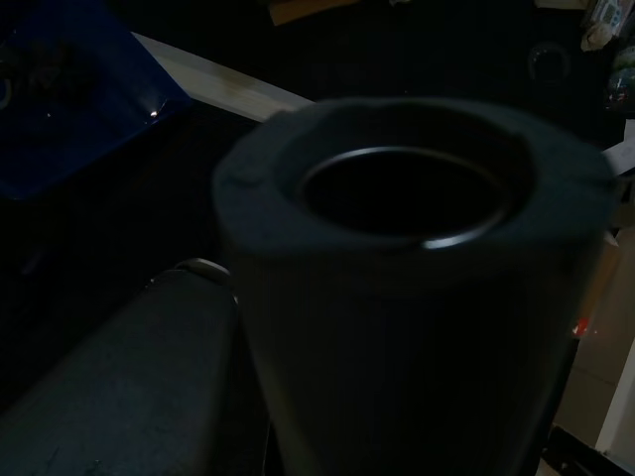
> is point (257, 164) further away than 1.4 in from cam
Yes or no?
yes
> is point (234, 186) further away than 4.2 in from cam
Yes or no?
no
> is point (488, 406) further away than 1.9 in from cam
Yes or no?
yes
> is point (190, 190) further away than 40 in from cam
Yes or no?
no
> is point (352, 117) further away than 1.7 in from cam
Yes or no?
yes
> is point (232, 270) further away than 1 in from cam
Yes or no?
yes
